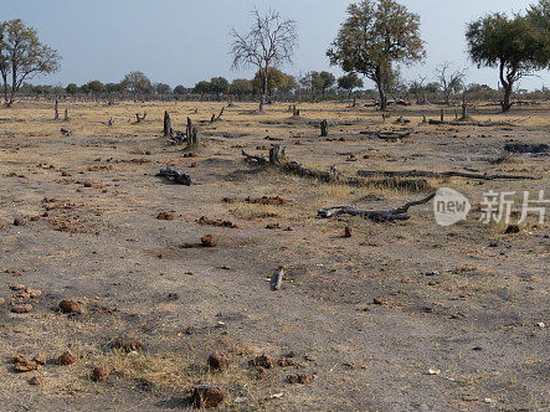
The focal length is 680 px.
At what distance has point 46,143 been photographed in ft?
79.8

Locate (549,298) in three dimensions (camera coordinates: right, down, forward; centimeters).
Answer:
(272, 92, 705)

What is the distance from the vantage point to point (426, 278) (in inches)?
308

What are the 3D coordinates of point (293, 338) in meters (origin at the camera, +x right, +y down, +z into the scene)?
(0.16, 1.15, 5.92)

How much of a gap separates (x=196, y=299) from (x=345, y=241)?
3385 mm

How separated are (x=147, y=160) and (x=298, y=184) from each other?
5895 millimetres

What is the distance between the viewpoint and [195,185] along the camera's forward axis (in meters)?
15.0

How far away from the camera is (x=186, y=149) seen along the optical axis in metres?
21.5

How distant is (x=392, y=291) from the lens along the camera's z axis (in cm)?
740

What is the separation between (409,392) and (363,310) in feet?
6.07

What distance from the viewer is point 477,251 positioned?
30.1 ft

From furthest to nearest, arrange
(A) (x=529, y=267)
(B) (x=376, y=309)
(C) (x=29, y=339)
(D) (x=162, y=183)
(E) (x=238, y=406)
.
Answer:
(D) (x=162, y=183) → (A) (x=529, y=267) → (B) (x=376, y=309) → (C) (x=29, y=339) → (E) (x=238, y=406)

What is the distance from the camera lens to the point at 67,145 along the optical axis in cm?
2347

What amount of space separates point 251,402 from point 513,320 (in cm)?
295

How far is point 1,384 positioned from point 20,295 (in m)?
2.10

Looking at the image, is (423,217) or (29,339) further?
(423,217)

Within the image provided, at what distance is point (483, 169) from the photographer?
54.2 feet

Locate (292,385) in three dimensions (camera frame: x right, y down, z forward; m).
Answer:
(0.12, 1.31, 4.97)

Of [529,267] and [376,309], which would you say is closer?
[376,309]

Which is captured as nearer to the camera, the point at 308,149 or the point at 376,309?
the point at 376,309

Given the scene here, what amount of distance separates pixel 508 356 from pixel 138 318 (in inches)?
127

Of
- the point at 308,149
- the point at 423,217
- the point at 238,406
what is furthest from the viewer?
the point at 308,149

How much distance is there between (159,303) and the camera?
6773 mm
